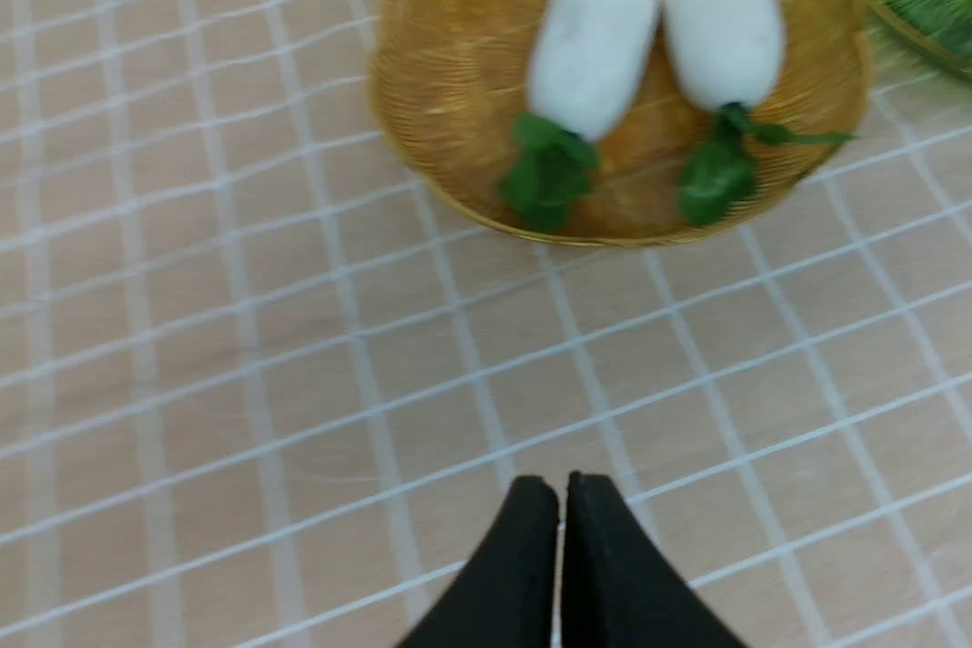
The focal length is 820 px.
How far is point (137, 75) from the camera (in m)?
0.462
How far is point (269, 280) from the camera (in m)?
0.400
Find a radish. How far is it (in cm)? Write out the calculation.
Position in the image: (595, 35)
Endpoints: (527, 93), (620, 120)
Apparent size = √((620 − 527)² + (120 − 93)²) = 97 px
Real size ≈ 4.7 cm
Distance from the camera = focal length × real size ÷ apparent size = 820 × 4.7 ÷ 97 = 39.7 cm
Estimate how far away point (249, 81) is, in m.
0.455
